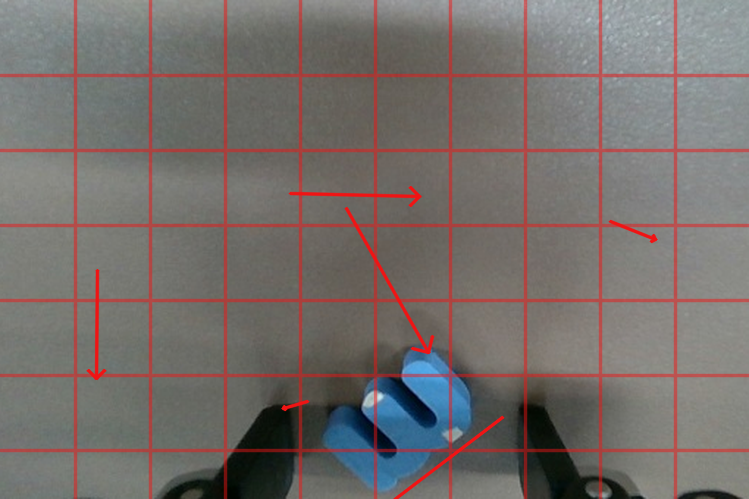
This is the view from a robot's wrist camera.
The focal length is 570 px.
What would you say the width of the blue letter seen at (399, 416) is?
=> 25 mm
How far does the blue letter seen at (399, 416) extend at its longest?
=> 38 mm
